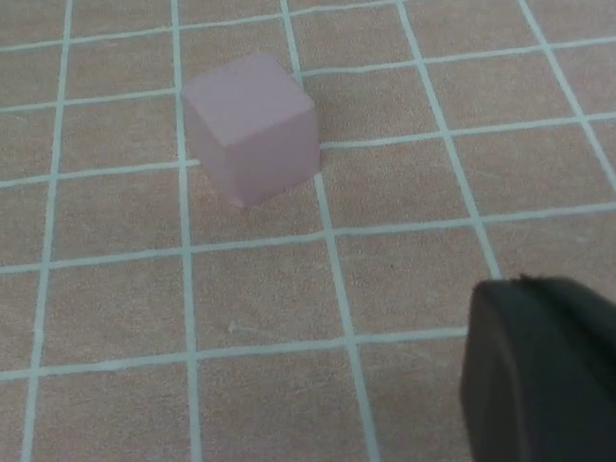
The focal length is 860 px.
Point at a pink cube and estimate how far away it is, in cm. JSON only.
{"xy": [253, 126], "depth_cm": 27.2}
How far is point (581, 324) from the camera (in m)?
0.10
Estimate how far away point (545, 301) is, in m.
0.10
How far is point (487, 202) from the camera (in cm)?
28.3
